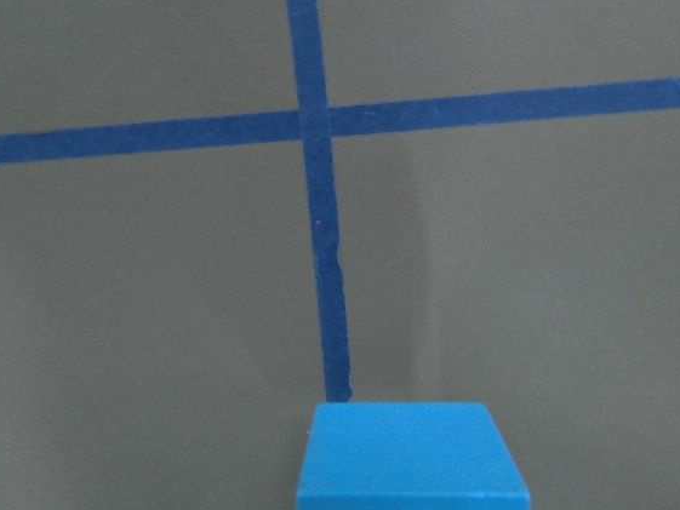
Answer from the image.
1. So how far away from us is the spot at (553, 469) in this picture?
Roughly 211mm
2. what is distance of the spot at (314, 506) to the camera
Roughly 122mm
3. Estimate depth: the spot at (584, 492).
Roughly 212mm
